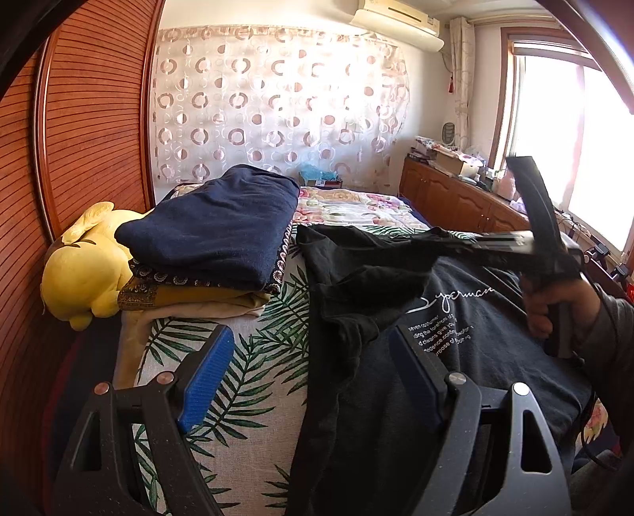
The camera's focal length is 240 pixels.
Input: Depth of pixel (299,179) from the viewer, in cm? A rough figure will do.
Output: 202 centimetres
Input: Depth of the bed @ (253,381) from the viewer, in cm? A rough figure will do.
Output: 18 centimetres
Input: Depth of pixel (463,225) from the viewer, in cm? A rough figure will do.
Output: 154 centimetres
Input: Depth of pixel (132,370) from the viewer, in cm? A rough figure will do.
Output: 36 centimetres
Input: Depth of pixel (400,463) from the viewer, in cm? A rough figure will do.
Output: 12 centimetres
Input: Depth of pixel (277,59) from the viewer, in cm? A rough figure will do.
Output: 141 centimetres
